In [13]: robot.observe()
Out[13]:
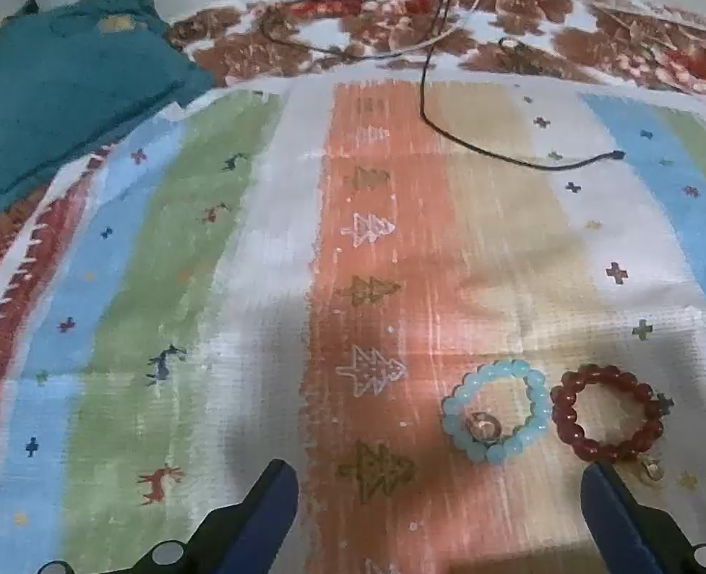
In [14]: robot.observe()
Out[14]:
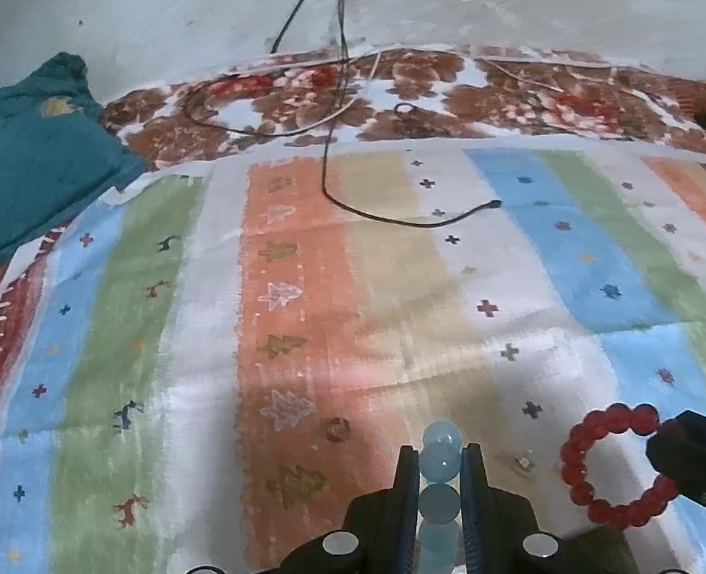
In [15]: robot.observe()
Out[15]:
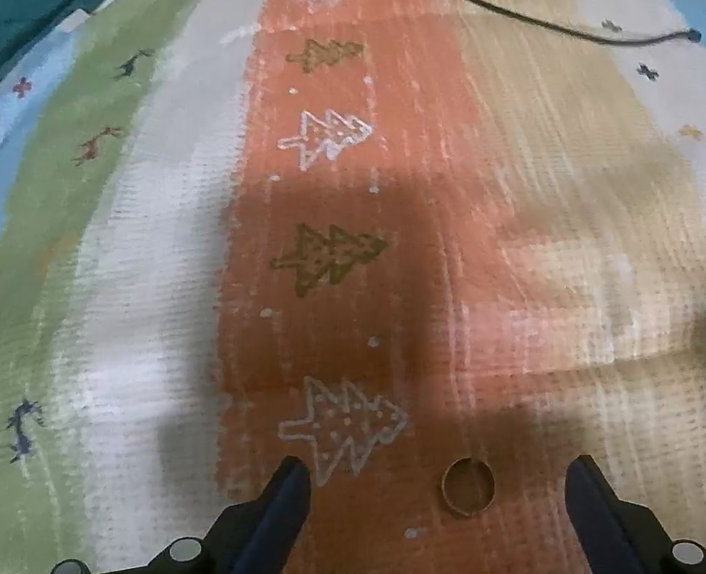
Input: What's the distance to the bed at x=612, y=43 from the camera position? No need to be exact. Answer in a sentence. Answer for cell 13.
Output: It's about 60cm away.
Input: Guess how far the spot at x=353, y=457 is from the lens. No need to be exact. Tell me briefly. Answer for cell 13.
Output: Close to 23cm.
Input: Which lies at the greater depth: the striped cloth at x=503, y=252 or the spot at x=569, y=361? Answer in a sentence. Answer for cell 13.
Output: It's the striped cloth at x=503, y=252.
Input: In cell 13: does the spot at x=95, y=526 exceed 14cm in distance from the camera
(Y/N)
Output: Y
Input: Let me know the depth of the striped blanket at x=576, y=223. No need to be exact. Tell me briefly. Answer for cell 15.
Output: About 16cm from the camera.
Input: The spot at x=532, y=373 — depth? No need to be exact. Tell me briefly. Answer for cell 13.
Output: Depth: 26cm.
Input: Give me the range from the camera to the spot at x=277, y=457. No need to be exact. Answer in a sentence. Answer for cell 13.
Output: It's about 24cm away.
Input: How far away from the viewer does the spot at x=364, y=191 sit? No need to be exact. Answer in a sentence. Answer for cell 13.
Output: That's 38cm.
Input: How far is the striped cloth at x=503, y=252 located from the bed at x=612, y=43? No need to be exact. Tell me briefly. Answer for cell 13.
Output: 59cm or so.
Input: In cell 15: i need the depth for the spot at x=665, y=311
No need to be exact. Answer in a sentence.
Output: It's 14cm away.
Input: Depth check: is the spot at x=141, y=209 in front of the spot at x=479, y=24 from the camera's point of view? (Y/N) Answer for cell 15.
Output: Y
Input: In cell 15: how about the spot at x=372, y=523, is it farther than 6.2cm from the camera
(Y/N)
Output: Y
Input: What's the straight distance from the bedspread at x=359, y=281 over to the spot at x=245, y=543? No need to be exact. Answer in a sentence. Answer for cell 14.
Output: The distance is about 26cm.
